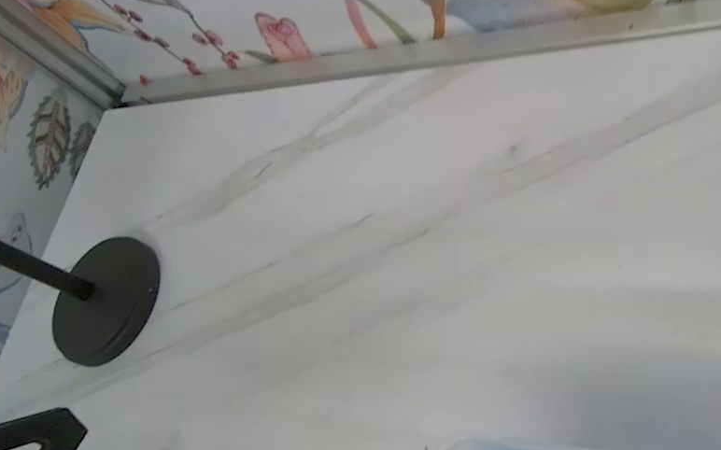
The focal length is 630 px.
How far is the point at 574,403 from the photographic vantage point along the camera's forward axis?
33.3 centimetres

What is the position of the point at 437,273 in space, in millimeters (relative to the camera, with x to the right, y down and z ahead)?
(55, 31, 433)

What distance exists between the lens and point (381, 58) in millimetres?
588

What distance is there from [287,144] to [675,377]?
38.5 centimetres

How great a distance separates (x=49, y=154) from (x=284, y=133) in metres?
0.335

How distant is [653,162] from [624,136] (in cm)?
2.9

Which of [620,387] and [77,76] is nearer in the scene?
[620,387]

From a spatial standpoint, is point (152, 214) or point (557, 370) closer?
point (557, 370)

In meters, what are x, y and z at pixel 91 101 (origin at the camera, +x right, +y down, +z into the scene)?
(-0.286, -0.121, 0.821)

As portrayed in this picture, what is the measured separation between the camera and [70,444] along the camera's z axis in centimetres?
28.7

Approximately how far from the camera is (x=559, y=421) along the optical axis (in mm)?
333

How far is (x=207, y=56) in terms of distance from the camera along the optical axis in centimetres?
72.2

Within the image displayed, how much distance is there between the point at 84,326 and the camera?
603 millimetres

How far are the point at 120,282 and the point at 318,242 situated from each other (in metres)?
0.197

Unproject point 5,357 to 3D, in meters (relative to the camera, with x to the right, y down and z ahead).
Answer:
(-0.327, 0.125, 0.681)

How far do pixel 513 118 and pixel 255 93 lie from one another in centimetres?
27.7

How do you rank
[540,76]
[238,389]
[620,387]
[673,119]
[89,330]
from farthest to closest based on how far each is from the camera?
1. [89,330]
2. [238,389]
3. [540,76]
4. [673,119]
5. [620,387]

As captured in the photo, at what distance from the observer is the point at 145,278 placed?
0.593 meters

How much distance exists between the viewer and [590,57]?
1.440 feet

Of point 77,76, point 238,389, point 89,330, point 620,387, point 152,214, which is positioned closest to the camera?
point 620,387

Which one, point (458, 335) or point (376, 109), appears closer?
point (458, 335)

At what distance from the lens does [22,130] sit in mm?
780

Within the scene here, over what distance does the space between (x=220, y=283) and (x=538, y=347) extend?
288 millimetres
